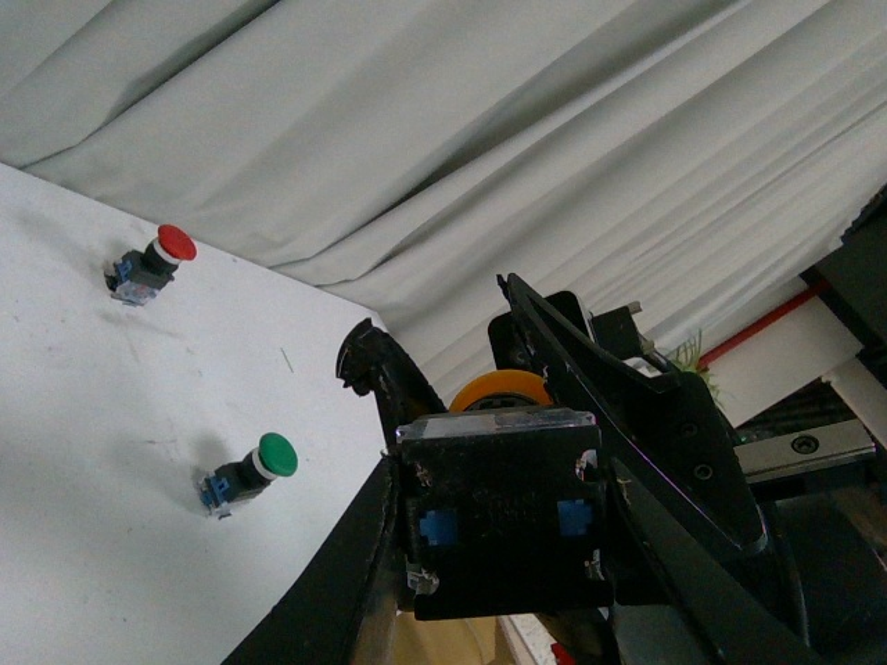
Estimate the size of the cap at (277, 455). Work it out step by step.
Actual size ≈ 3.4 cm
Edges: (277, 434), (277, 474)
Apparent size = 474 - 434 = 40 px
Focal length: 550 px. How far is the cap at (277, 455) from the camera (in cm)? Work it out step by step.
Distance from the camera = focal length × actual size / apparent size = 550 × 3.4 / 40 = 46.8 cm
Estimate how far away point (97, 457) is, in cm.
37.9
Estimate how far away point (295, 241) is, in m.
0.734
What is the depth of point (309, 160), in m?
0.609
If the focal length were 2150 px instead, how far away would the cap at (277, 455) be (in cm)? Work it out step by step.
Distance from the camera = focal length × actual size / apparent size = 2150 × 3.4 / 40 = 182.8 cm
